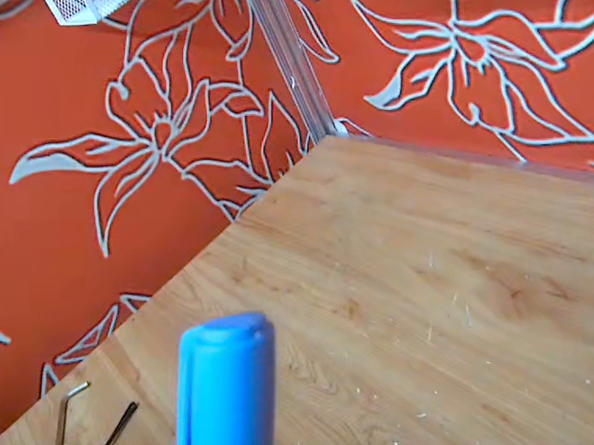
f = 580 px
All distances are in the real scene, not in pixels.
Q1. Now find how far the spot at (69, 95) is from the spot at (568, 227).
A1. 0.600 m.

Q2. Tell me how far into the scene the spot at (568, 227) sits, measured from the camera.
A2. 0.597 m.

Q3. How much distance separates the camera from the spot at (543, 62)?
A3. 0.624 m.

